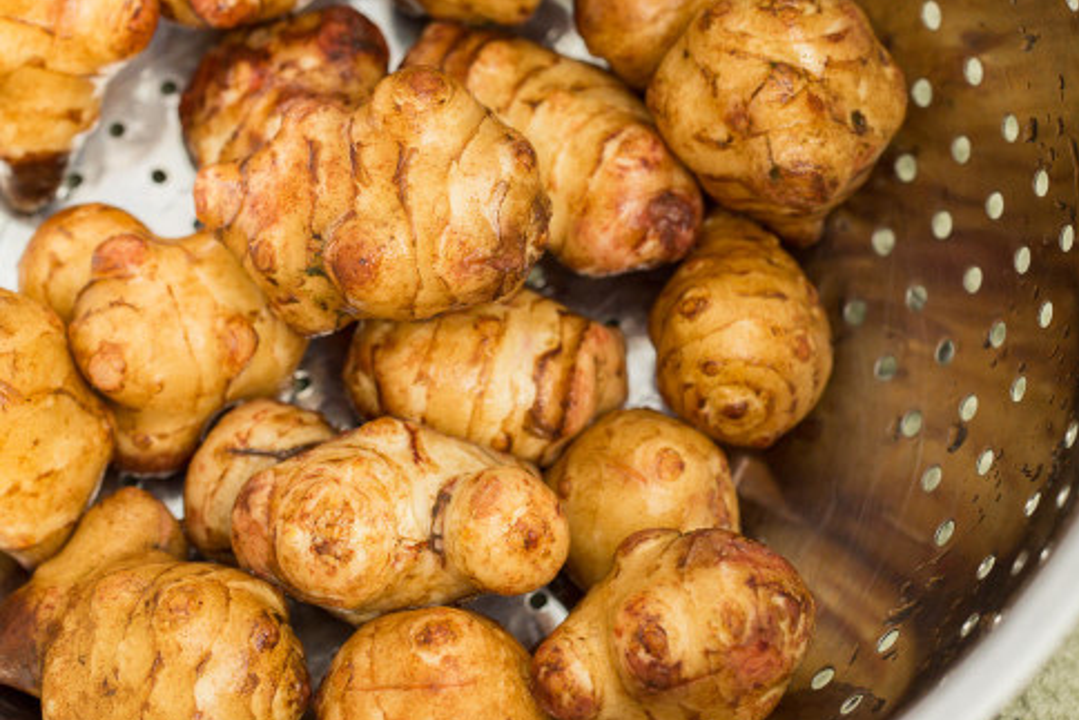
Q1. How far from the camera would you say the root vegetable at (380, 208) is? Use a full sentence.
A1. The root vegetable at (380, 208) has a depth from the camera of 40.1 cm.

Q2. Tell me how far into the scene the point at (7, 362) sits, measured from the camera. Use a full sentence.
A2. The camera sees the point at (7, 362) at a depth of 40.2 cm.

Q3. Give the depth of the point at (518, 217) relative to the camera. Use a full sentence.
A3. The camera's distance to the point at (518, 217) comes out to 40.5 cm.

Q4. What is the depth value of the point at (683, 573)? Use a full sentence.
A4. The point at (683, 573) sits 38.7 cm from the camera.

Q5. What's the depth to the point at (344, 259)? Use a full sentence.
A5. Judging by eye, the point at (344, 259) is 40.1 cm from the camera.

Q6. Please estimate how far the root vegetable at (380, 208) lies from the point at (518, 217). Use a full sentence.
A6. Between the root vegetable at (380, 208) and the point at (518, 217), the distance is 2.3 cm.

